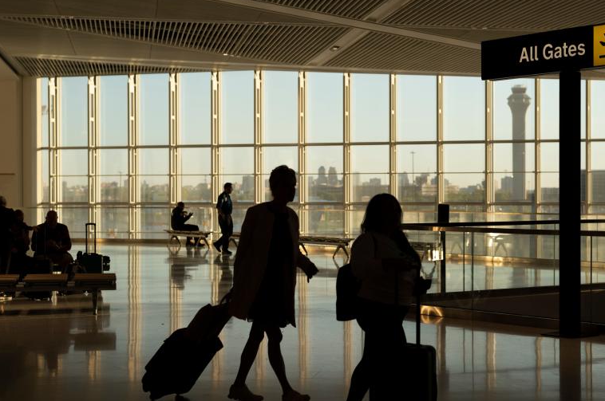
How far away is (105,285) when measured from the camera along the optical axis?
33.2 feet

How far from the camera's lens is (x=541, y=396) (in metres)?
5.69

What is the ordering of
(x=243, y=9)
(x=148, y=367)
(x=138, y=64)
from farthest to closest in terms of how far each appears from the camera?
1. (x=138, y=64)
2. (x=243, y=9)
3. (x=148, y=367)

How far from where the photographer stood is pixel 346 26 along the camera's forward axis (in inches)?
662

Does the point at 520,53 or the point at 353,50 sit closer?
the point at 520,53

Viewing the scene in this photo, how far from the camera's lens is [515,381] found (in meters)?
6.19

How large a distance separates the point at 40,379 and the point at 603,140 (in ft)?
73.7

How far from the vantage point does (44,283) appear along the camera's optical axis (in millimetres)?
10292

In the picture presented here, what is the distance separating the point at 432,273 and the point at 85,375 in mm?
4819

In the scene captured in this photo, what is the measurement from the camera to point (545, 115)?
85.2 feet

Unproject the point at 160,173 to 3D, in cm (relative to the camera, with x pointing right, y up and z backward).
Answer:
(-467, 89, -2904)

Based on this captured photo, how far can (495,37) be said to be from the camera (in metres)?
17.4

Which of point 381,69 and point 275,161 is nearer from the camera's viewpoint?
point 381,69

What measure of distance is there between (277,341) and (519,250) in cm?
556

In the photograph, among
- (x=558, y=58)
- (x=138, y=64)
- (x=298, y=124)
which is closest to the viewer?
(x=558, y=58)

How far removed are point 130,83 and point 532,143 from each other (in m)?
13.0

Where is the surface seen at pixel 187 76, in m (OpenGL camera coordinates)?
(-3.70, 4.02, -28.64)

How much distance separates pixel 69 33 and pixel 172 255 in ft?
18.5

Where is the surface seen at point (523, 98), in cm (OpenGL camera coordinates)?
(662, 306, -2640)

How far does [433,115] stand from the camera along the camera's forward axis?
26.9m

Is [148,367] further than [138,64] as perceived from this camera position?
No

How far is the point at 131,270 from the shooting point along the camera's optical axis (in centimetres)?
1635

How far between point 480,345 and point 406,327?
136 cm
